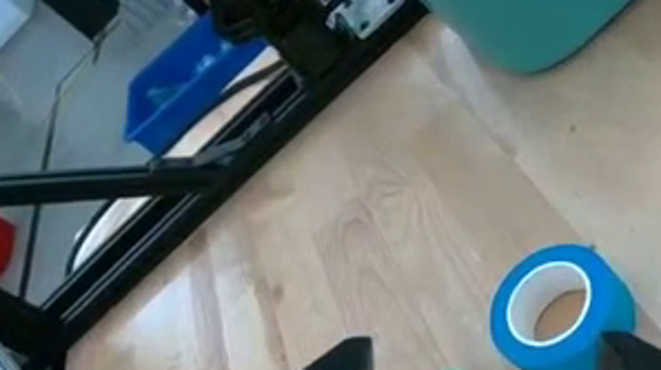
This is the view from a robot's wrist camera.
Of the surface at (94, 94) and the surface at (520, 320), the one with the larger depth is the surface at (94, 94).
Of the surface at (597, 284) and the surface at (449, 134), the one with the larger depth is the surface at (449, 134).
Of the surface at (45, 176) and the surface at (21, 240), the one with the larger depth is the surface at (21, 240).
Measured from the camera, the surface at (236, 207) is 62.2 cm away.
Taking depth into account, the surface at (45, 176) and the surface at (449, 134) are 33.0 cm apart.
